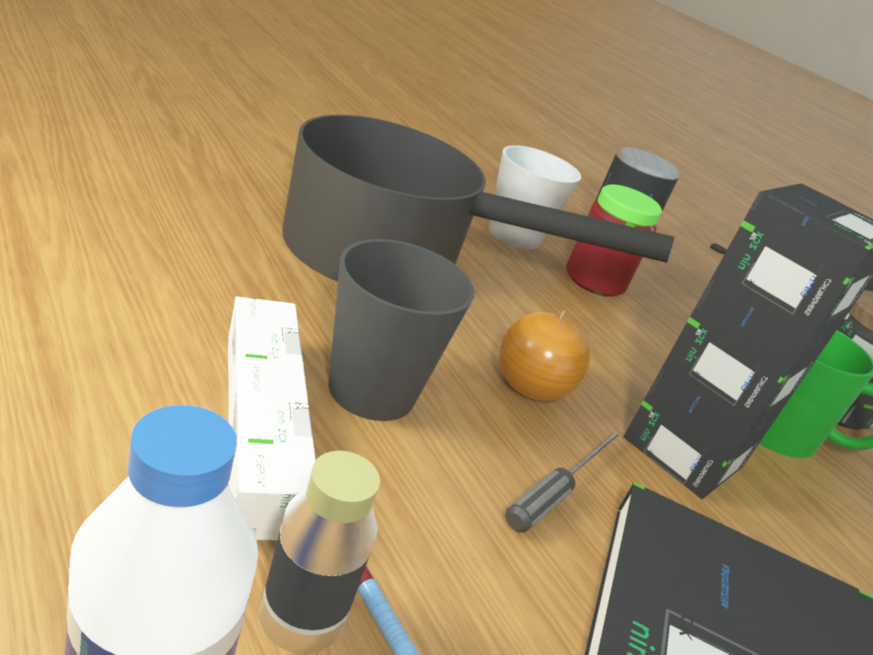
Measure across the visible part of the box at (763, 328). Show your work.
True size: about 21.9 cm
Endpoints: (679, 480), (834, 200)
Size in pixels = sqrt((834 - 679)^2 + (480 - 200)^2) = 320 px
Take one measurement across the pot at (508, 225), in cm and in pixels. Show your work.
True size: about 32.1 cm
Endpoints: (289, 188), (670, 253)
Size in pixels = sqrt((670 - 289)^2 + (253 - 188)^2) = 387 px
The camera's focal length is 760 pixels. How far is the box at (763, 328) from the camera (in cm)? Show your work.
Depth = focal length * true size / size in pixels = 760 * 21.9 / 320 = 52.0 cm
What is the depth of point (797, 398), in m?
0.605
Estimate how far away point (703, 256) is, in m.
0.962
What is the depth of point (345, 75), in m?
1.168
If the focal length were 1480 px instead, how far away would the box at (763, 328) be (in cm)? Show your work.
Depth = focal length * true size / size in pixels = 1480 * 21.9 / 320 = 101.3 cm
